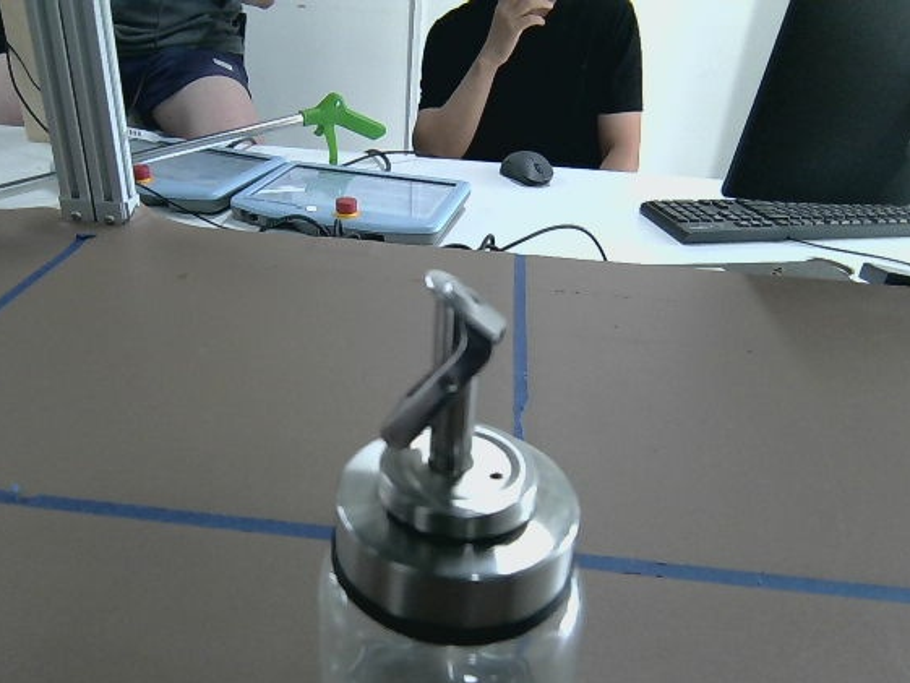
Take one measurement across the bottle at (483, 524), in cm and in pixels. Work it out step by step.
Actual size: about 4.9 cm
Edges: (336, 524), (578, 524)
Apparent size = 578 - 336 = 242 px
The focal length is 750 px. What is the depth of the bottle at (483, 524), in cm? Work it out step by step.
Distance from the camera = focal length * actual size / apparent size = 750 * 4.9 / 242 = 15.2 cm
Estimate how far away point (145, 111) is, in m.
1.582
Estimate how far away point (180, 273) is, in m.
0.641
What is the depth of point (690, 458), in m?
0.452
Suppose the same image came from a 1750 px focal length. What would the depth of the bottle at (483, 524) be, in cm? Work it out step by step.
Distance from the camera = focal length * actual size / apparent size = 1750 * 4.9 / 242 = 35.4 cm
